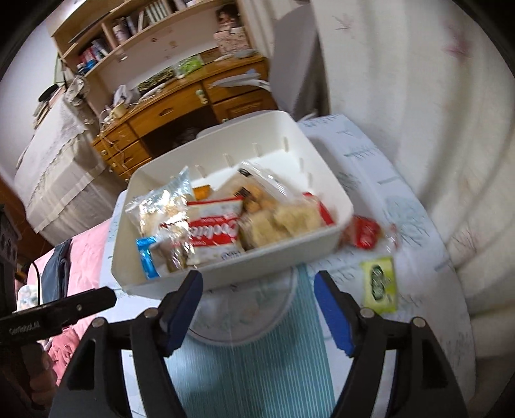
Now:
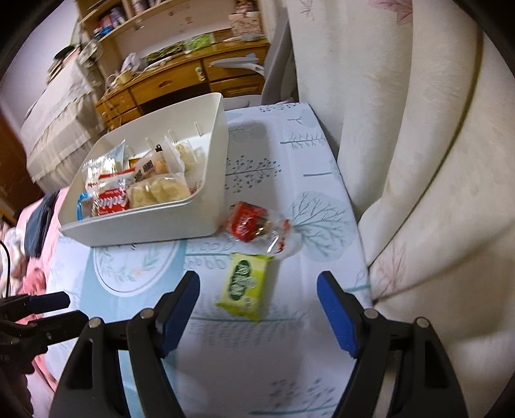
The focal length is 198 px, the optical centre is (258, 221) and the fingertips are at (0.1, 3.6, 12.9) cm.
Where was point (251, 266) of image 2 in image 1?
[382, 269]
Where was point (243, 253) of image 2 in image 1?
[370, 260]
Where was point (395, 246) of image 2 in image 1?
[469, 224]
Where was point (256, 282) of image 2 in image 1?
[389, 280]
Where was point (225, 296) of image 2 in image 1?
[371, 301]
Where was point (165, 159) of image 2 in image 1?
[261, 184]
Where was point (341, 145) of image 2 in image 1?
[400, 152]
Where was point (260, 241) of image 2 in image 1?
[380, 246]
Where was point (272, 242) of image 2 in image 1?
[390, 244]
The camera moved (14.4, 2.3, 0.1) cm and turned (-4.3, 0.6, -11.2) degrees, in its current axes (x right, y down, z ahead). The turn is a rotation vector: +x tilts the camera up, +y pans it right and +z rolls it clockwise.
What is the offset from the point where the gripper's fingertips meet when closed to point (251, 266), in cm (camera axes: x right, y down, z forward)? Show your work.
In image 1: (382, 269)
Lens distortion: too large to triangulate
Depth by eye ≈ 20.7 cm
Right of the camera = (x − centre x) × depth / focal length = (251 − 258) × 20.7 / 198 = -0.7 cm
Down from the camera = (y − centre y) × depth / focal length = (266 − 221) × 20.7 / 198 = 4.7 cm
Offset = (right, down, depth) − fingertips = (-0.7, 4.7, 20.7) − (0.1, 3.6, 12.9) = (-0.8, 1.1, 7.8) cm
Between the fingers? no
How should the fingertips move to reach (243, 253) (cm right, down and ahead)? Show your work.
In image 1: (370, 260)
Lens distortion: too large to triangulate
Depth by eye ≈ 21.6 cm
Right of the camera = (x − centre x) × depth / focal length = (243 − 258) × 21.6 / 198 = -1.6 cm
Down from the camera = (y − centre y) × depth / focal length = (253 − 221) × 21.6 / 198 = 3.5 cm
Offset = (right, down, depth) − fingertips = (-1.6, 3.5, 21.6) − (0.1, 3.6, 12.9) = (-1.7, -0.1, 8.7) cm
Between the fingers? no
